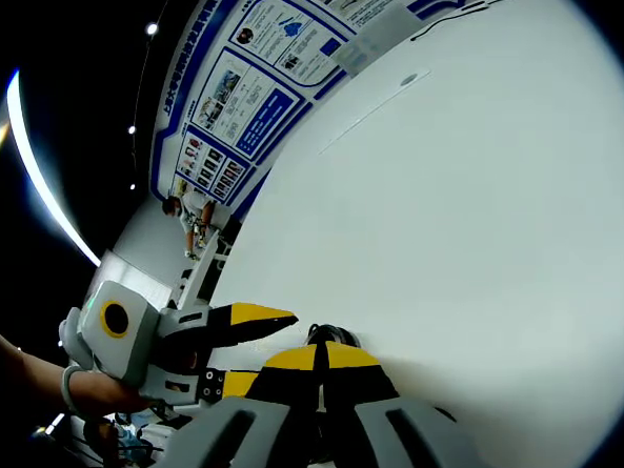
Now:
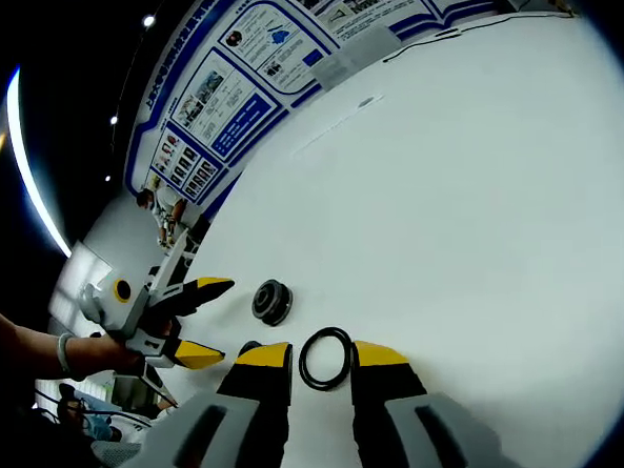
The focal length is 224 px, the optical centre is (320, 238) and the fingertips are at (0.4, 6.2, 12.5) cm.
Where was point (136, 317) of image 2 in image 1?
[140, 354]
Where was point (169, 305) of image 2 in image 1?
[188, 338]
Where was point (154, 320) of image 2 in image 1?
[170, 354]
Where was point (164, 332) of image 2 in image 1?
[190, 366]
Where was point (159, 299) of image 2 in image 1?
[173, 328]
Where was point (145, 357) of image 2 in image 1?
[173, 406]
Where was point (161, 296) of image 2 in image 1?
[176, 323]
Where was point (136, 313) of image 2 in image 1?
[140, 350]
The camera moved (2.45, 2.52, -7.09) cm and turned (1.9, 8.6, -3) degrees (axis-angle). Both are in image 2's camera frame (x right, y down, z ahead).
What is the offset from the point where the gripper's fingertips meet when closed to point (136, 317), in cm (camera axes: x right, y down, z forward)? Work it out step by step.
Match in image 1: (140, 354)
Lens distortion: too large to triangulate
Depth: about 18.1 cm
Right of the camera: about -21.4 cm
Down from the camera: about 9.1 cm
From the fingertips = (right, down, depth) - fingertips = (-21.4, 9.1, 18.1) - (0.4, 6.2, 12.5) = (-21.8, 2.9, 5.6) cm
Between the fingers? no
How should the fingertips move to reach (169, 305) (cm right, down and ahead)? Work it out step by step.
Match in image 1: (188, 338)
Lens distortion: too large to triangulate
Depth: about 21.9 cm
Right of the camera: about -18.4 cm
Down from the camera: about 8.1 cm
From the fingertips = (right, down, depth) - fingertips = (-18.4, 8.1, 21.9) - (0.4, 6.2, 12.5) = (-18.8, 1.9, 9.4) cm
Between the fingers? no
